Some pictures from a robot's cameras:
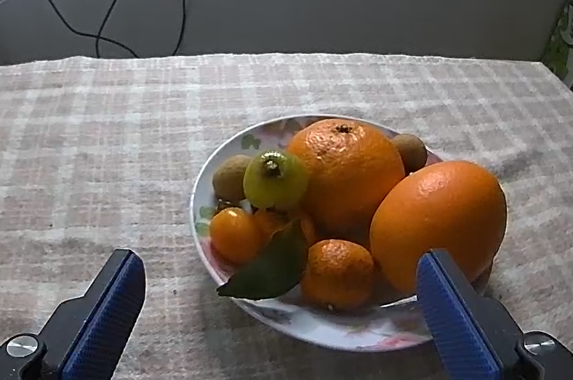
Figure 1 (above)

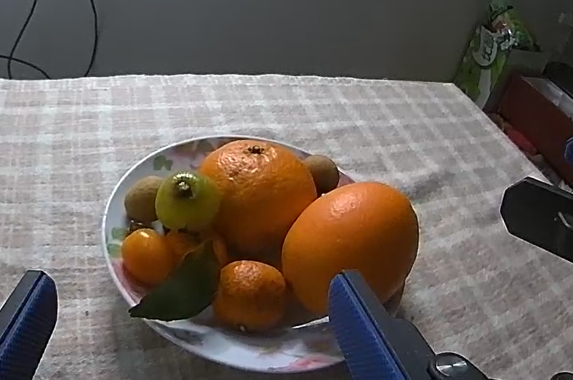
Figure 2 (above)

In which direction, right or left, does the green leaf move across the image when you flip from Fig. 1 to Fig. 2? Left
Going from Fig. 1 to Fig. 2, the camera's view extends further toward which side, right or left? Right
